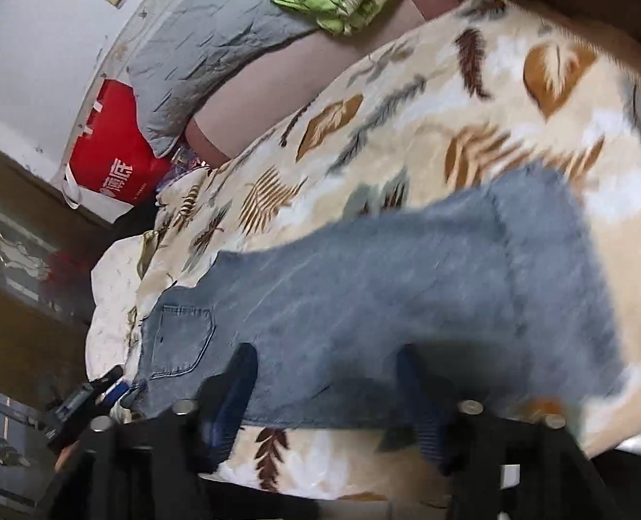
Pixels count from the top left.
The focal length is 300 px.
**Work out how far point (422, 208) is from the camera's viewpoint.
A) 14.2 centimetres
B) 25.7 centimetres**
B

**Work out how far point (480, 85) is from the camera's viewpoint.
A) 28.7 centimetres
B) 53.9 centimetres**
A

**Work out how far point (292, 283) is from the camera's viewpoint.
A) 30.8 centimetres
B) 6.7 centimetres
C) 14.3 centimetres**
A

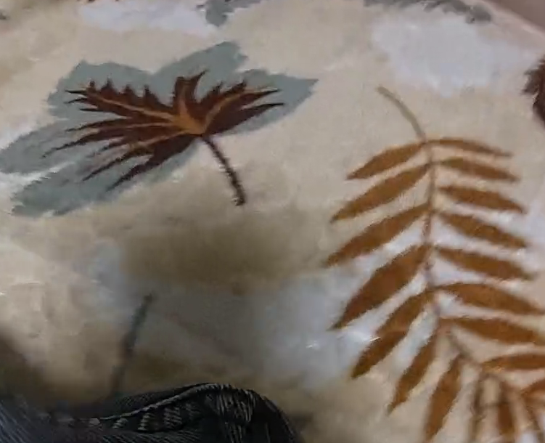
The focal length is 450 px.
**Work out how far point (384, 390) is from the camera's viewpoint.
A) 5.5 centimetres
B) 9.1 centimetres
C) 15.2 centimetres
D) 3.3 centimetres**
C

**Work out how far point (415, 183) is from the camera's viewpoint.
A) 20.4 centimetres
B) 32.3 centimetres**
A

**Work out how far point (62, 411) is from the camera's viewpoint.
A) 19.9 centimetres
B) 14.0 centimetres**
B

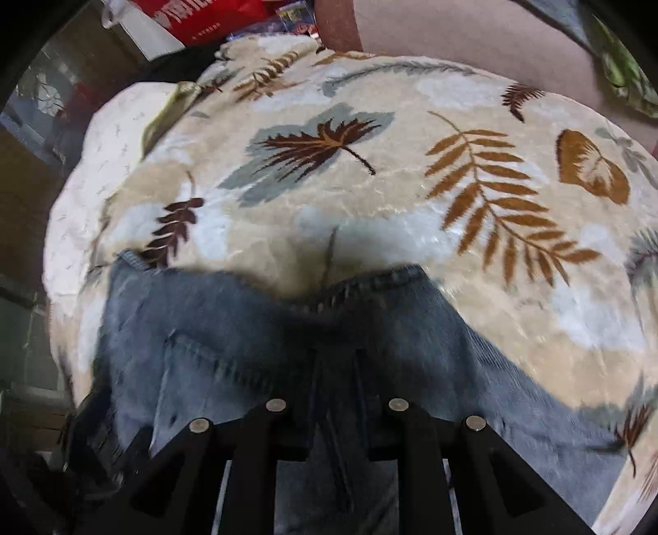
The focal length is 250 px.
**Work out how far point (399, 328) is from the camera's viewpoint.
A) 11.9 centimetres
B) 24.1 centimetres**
A

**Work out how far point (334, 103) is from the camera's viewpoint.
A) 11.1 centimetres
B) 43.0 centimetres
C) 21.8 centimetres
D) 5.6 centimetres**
C

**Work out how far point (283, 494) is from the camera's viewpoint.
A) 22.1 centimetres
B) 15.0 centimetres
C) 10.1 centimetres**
C

